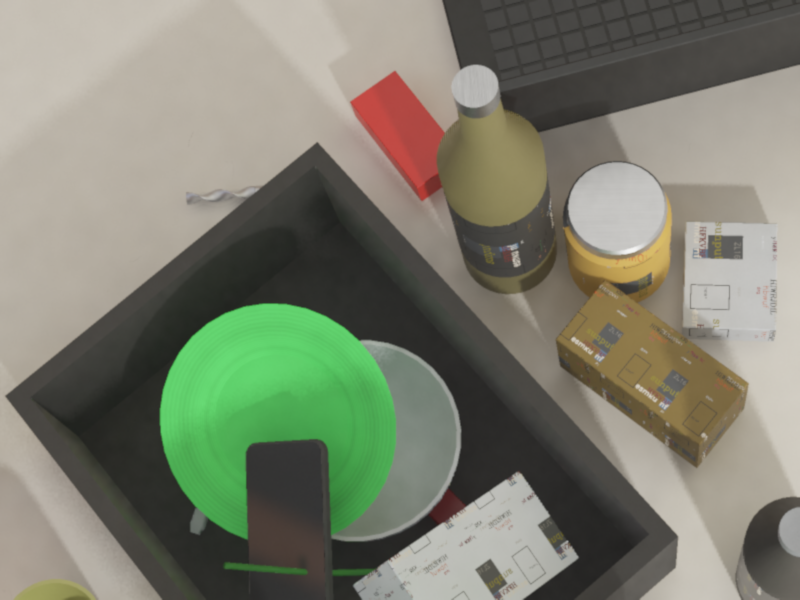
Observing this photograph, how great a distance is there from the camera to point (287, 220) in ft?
4.469

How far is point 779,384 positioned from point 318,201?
1.256 feet

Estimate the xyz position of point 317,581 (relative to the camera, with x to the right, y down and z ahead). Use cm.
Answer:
(-5.8, 19.7, 122.6)

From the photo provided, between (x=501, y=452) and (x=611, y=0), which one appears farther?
(x=611, y=0)

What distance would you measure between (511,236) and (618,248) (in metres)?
0.078

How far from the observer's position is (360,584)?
1.218 meters

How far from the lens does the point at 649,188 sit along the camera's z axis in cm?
128.4

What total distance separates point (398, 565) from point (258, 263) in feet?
1.031

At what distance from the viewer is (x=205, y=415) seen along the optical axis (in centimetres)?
129.8

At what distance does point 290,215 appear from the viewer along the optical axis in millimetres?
1359

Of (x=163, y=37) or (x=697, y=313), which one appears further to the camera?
(x=163, y=37)

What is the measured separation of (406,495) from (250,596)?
156 mm

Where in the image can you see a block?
(402, 132)

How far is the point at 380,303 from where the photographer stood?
1404 millimetres

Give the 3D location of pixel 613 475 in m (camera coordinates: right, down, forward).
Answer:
(0.148, 0.122, 1.216)

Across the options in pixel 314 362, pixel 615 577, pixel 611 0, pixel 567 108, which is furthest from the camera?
pixel 611 0

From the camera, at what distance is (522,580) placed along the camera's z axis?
3.967 feet

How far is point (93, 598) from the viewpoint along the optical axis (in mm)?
1273

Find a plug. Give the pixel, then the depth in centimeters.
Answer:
(198, 522), 135.8 centimeters
